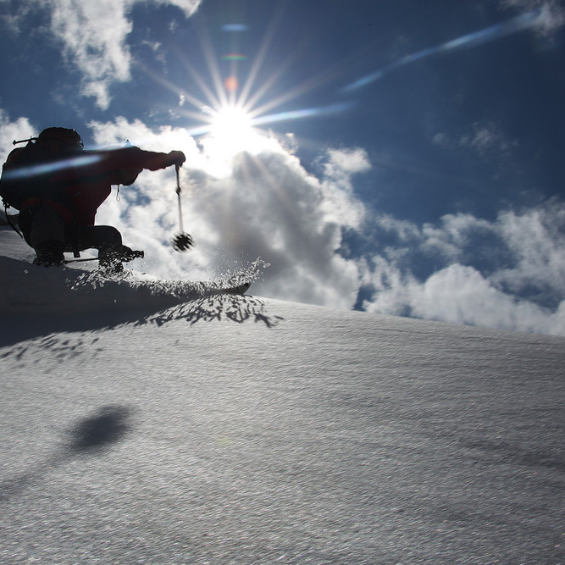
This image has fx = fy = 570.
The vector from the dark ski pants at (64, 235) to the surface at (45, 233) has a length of 0.5 ft.
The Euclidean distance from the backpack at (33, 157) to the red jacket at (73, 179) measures 1.0 ft.
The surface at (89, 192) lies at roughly 12.5 ft from the camera.
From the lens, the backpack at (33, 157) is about 12.2 ft away.
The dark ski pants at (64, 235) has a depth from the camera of 11.9 ft.
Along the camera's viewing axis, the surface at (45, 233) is 11.4 ft out.
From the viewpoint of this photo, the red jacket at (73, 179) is 12.3 ft away.
